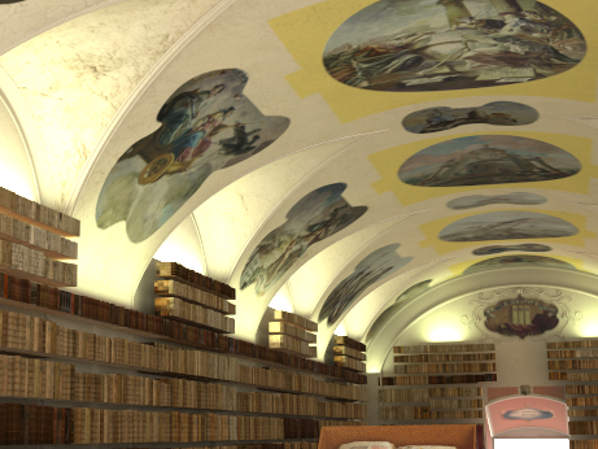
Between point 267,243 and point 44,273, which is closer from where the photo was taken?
point 44,273

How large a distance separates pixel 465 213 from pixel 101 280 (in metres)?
14.2

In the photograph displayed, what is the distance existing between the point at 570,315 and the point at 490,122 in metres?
19.2

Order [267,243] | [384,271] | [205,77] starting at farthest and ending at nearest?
[384,271]
[267,243]
[205,77]

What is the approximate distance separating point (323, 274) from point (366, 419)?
1100cm

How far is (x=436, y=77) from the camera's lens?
18.5 metres

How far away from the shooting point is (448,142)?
2262 centimetres

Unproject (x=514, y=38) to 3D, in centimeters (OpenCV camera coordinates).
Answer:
(309, -267, 1658)

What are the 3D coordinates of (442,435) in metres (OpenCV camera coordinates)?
(1.13, 1.66, 9.21)

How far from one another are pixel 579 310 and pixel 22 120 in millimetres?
27312

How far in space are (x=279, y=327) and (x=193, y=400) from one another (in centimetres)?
701

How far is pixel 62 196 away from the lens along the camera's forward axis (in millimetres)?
15938

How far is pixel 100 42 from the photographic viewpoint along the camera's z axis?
47.2 feet

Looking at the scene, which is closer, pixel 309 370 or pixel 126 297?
pixel 126 297

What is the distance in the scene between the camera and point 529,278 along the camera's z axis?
3960 cm

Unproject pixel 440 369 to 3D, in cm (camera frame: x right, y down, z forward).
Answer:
(471, 482, 3892)

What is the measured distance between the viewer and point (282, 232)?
79.8ft

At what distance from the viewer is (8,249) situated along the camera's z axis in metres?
13.6

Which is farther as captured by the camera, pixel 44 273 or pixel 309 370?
pixel 309 370

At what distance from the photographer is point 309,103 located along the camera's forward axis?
727 inches

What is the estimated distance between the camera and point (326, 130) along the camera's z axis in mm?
20068

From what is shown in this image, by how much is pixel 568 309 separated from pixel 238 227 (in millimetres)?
19241

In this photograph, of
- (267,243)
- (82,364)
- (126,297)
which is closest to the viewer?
(82,364)
